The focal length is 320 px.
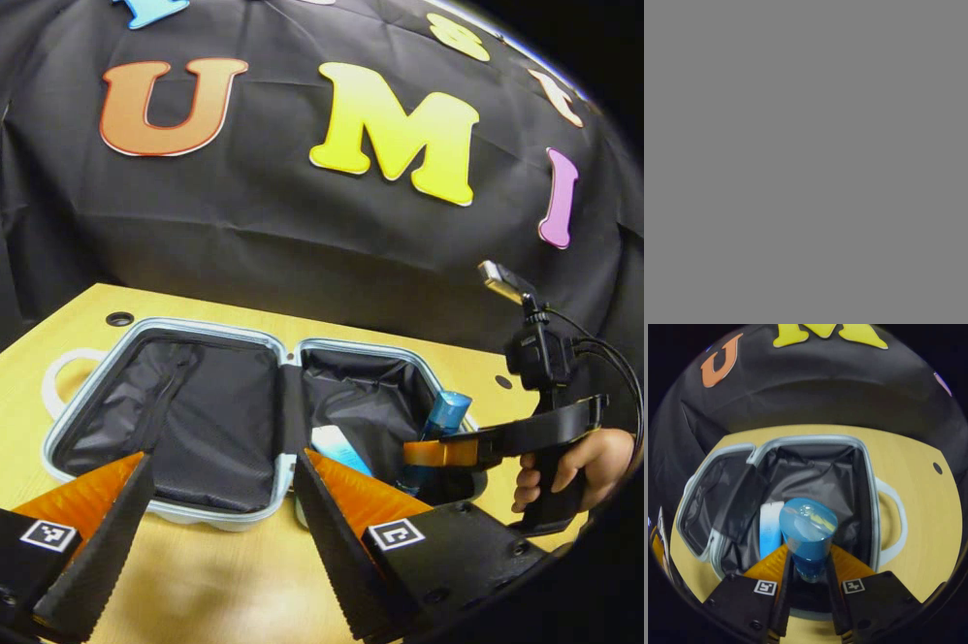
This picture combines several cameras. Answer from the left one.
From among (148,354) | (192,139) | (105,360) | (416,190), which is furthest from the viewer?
(416,190)

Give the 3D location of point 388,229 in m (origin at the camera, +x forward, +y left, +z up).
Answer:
(0.553, -0.134, 0.194)

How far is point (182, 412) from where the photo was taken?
0.27m

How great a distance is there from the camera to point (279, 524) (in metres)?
0.23

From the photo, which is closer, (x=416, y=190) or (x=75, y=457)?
(x=75, y=457)

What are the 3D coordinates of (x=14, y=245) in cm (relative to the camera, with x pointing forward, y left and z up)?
(39.7, 64.8, 20.7)

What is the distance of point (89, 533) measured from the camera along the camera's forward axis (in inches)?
2.00

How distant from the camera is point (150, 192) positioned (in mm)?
461

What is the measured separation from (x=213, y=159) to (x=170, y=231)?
0.18 meters

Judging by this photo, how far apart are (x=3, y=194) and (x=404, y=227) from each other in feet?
2.75

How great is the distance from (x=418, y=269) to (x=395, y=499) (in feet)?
1.85

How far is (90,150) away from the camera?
0.39 m

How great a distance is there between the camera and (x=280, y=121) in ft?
1.44

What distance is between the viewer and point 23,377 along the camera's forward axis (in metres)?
0.25

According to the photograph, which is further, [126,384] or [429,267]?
[429,267]

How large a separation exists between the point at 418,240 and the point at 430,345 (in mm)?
260

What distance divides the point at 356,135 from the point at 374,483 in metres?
0.57

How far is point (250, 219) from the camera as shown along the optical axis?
20.37 inches

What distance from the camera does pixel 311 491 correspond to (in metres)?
0.11

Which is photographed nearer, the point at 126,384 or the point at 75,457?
the point at 75,457

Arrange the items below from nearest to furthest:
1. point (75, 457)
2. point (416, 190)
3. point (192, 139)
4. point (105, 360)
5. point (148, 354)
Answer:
1. point (75, 457)
2. point (105, 360)
3. point (148, 354)
4. point (192, 139)
5. point (416, 190)

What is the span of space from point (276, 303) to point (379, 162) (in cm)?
37.1

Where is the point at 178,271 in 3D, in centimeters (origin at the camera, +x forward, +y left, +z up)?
(54.9, 27.6, 11.5)
